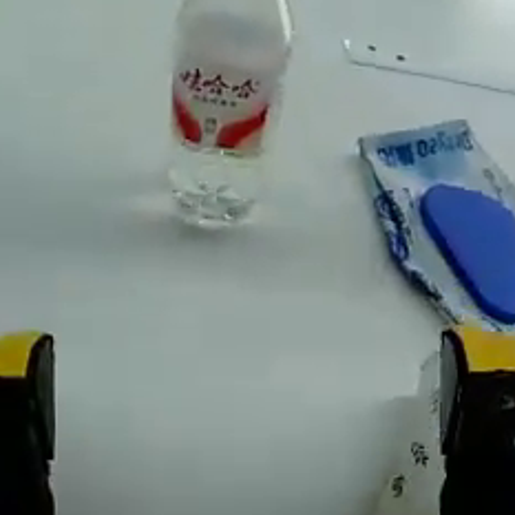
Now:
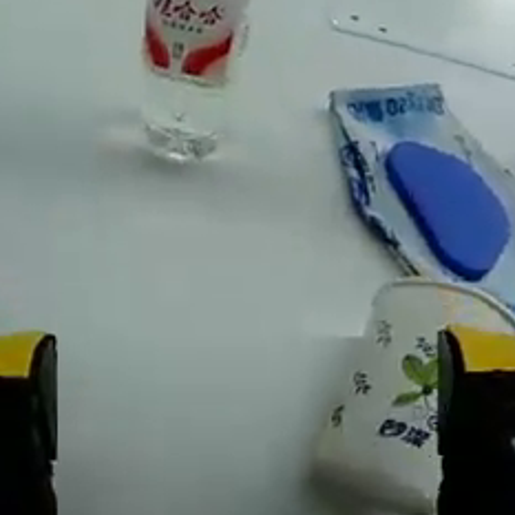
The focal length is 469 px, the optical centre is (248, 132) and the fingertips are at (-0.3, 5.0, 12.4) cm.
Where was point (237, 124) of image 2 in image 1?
[270, 185]
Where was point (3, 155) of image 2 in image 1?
[27, 231]
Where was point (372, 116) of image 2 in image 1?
[403, 159]
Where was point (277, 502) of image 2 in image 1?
out of view
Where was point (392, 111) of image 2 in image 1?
[422, 153]
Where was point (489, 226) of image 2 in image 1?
out of view
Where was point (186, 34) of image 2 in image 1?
[219, 108]
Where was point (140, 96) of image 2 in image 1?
[167, 161]
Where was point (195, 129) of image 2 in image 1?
[226, 192]
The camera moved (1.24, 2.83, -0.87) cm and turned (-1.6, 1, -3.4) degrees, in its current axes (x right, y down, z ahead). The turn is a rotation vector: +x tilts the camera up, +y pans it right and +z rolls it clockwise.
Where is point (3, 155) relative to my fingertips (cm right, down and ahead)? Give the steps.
Same point in image 1: (27, 231)
Lens distortion: too large to triangulate
Estimated depth ≈ 24.8 cm
Right of the camera ≈ -14.4 cm
Down from the camera ≈ 1.4 cm
Offset = (right, down, depth) − fingertips = (-14.4, 1.4, 24.8) − (-0.3, 5.0, 12.4) = (-14.1, -3.6, 12.4) cm
Would closing now pinch that exact spot? no
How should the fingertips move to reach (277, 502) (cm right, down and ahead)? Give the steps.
Same point in image 1: out of view, so can't triangulate
Estimated depth ≈ 13.9 cm
Right of the camera ≈ 1.1 cm
Down from the camera ≈ 14.3 cm
Offset = (right, down, depth) − fingertips = (1.1, 14.3, 13.9) − (-0.3, 5.0, 12.4) = (1.4, 9.3, 1.5) cm
Would closing now pinch that exact spot? no
